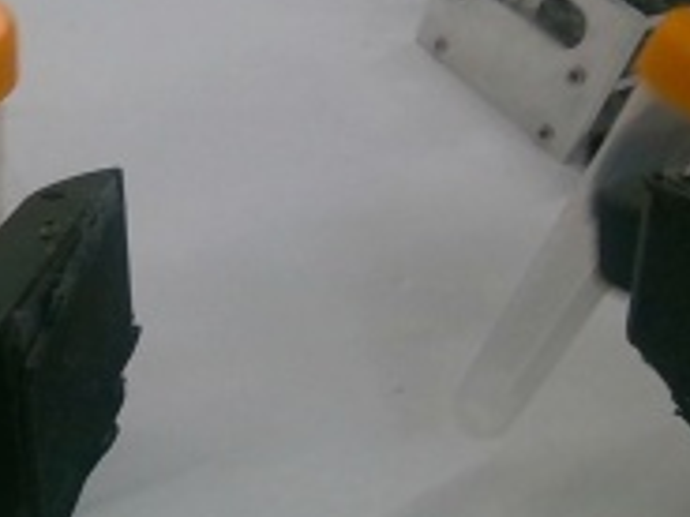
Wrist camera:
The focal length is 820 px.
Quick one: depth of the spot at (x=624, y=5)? Roughly 311 millimeters
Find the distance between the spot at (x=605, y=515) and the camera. Roughly 238 millimeters
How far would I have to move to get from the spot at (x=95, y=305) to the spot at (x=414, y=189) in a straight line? Roughly 242 millimeters
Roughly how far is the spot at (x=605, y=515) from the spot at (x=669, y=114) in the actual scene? Roughly 139 millimeters
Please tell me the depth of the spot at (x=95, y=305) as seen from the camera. Roughly 86 millimeters
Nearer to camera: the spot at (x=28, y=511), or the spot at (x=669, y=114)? The spot at (x=28, y=511)
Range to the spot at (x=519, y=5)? Roughly 353 millimeters
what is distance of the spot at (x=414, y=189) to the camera Roughly 320 millimeters
